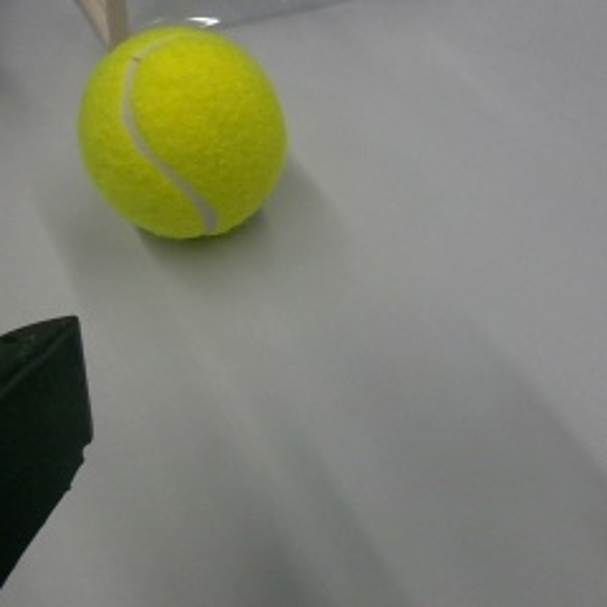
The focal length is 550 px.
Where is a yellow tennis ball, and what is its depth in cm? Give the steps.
Position in the image: (180, 120)
Edges: (79, 132), (284, 132)
Size in pixels = 284 - 79 = 205 px
True size ~ 6.1 cm
Distance from the camera = focal length * true size / size in pixels = 550 * 6.1 / 205 = 16.4 cm
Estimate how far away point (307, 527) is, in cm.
14.9
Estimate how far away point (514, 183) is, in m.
0.228
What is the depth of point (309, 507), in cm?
15.2
